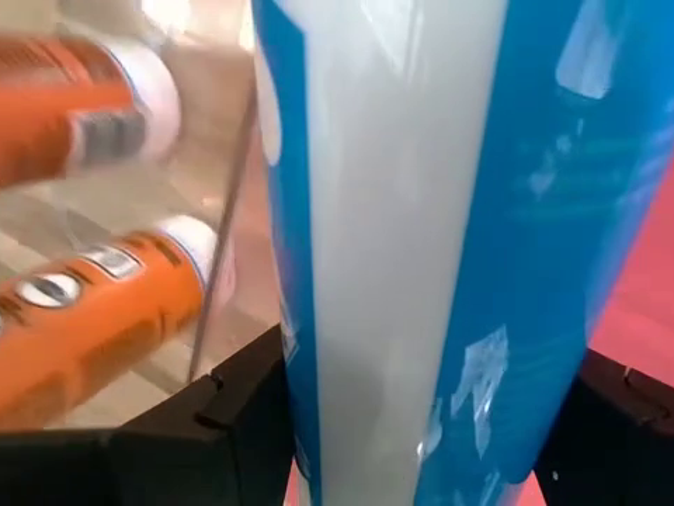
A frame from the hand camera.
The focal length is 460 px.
- the blue-and-white tube at (428,211) or pixel (236,367) farther away: pixel (236,367)
- sensor-to-pixel (194,357) distance (centimeters): 25.6
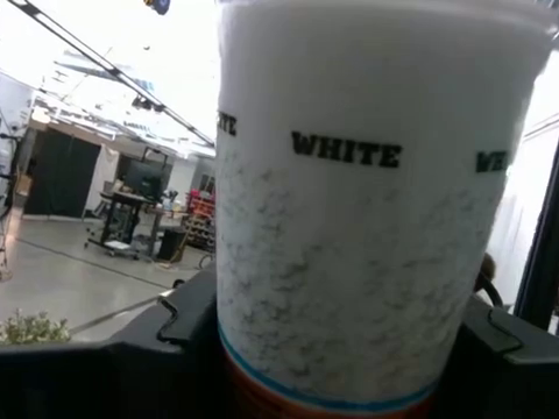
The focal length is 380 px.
- pixel (155,104) or pixel (465,32) farther away: pixel (155,104)
- sensor-to-shared tube at (359,210) distance (centimeters): 5.2
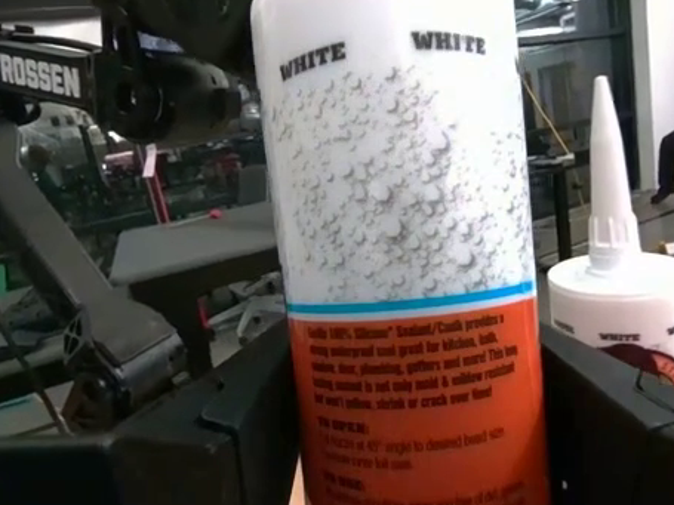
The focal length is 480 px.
- pixel (532,55) or pixel (301,222) farther away: pixel (532,55)
- sensor-to-pixel (639,86) distance (centimeters): 401.3
